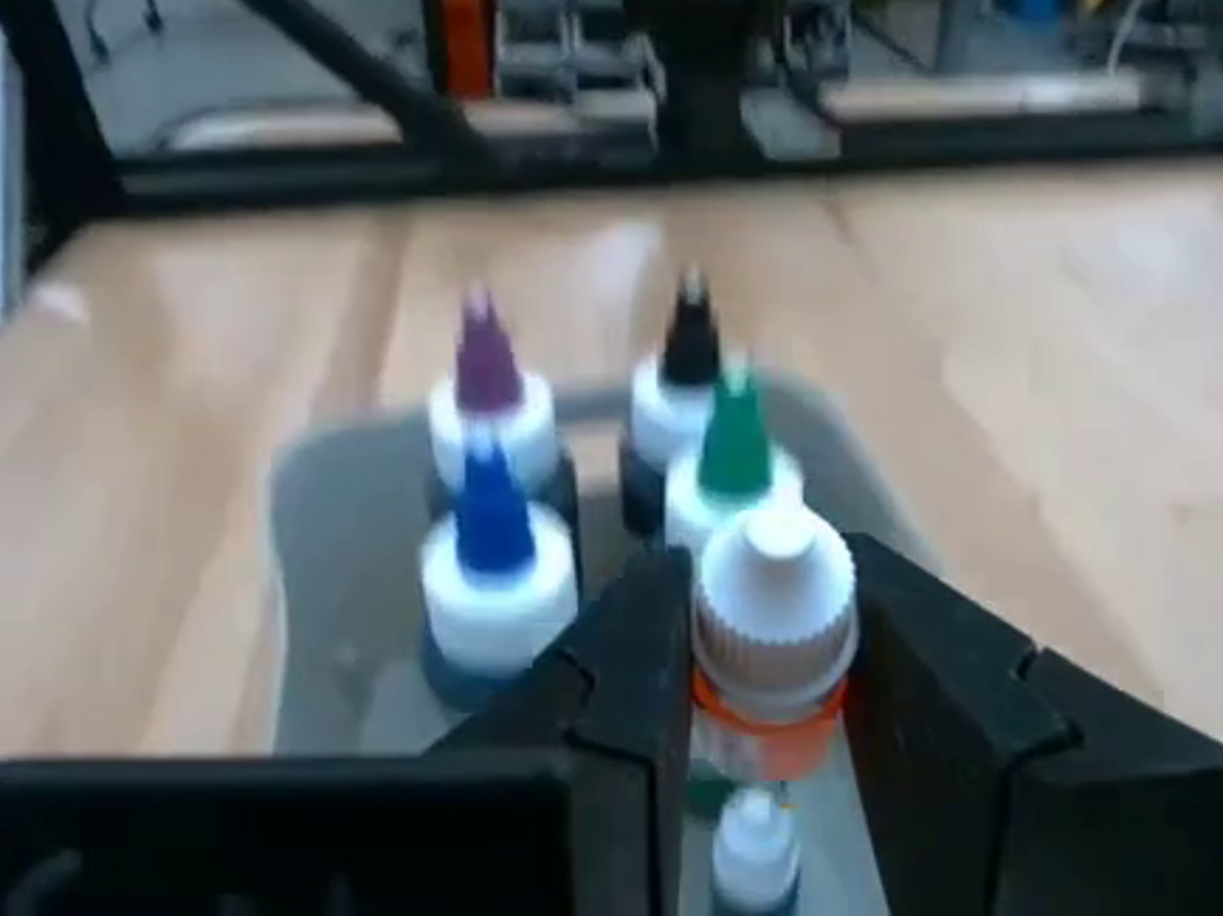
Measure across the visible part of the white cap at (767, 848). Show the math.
Physical span ~ 1.7 cm
Edges: (714, 848), (798, 848)
Span in pixels = 798 - 714 = 84 px
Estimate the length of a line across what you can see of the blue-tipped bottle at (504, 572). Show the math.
Physical span ~ 2.7 cm
Edges: (421, 575), (573, 570)
Span in pixels = sqrt((573 - 421)**2 + (575 - 570)**2) = 152 px
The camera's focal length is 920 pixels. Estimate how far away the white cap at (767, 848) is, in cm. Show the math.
Depth = focal length * physical span / span in pixels = 920 * 1.7 / 84 = 18.6 cm
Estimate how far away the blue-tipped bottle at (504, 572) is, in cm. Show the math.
Depth = focal length * physical span / span in pixels = 920 * 2.7 / 152 = 16.3 cm
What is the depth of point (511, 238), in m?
0.495
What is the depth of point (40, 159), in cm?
46.8
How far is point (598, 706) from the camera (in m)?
0.065
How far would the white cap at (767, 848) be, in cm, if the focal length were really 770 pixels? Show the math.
Depth = focal length * physical span / span in pixels = 770 * 1.7 / 84 = 15.6 cm
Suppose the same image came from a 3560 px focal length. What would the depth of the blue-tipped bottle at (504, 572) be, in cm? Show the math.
Depth = focal length * physical span / span in pixels = 3560 * 2.7 / 152 = 63.2 cm
